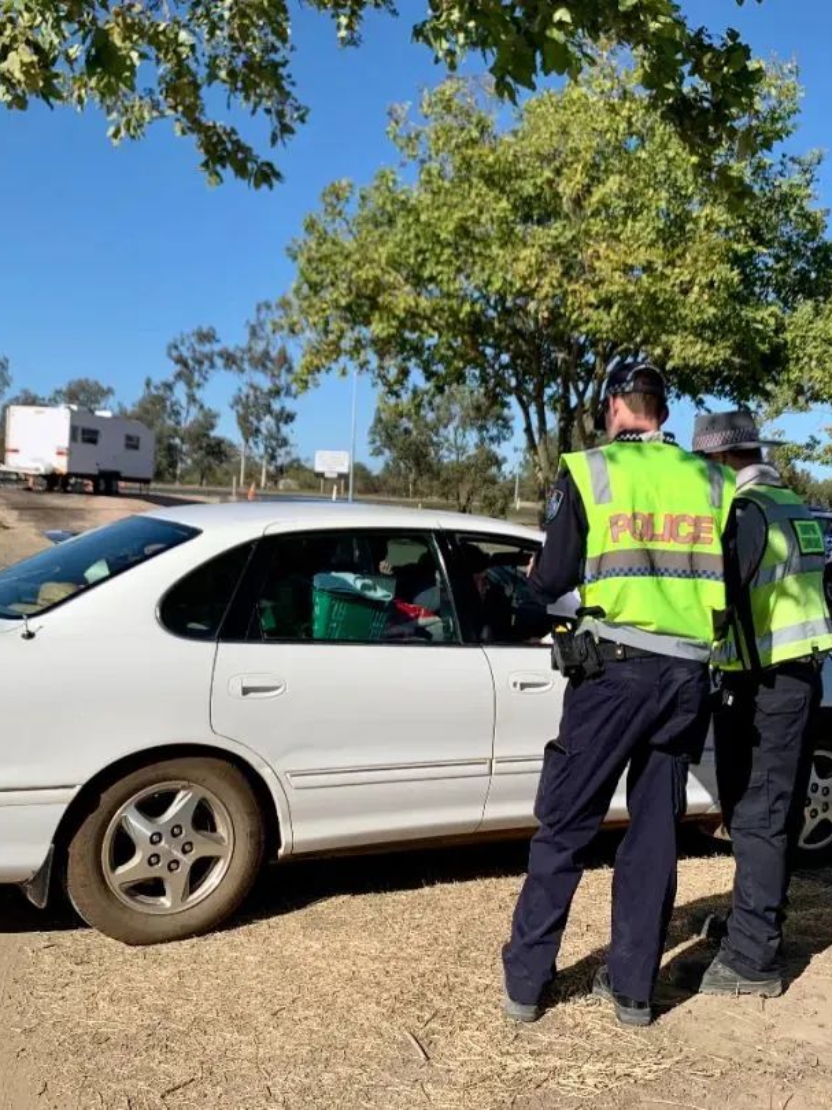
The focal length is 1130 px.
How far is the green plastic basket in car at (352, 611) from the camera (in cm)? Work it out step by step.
Endpoints: (311, 600), (391, 600)
Actual size ~ 29.3 cm
Apparent size = 391 - 311 = 80 px
Distance = focal length * actual size / apparent size = 1130 * 29.3 / 80 = 413.9 cm
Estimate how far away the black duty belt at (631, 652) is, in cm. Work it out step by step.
Endpoints: (598, 643), (659, 657)
Actual size ~ 17.3 cm
Apparent size = sqrt((659 - 598)**2 + (657 - 643)**2) = 63 px
Distance = focal length * actual size / apparent size = 1130 * 17.3 / 63 = 310.3 cm
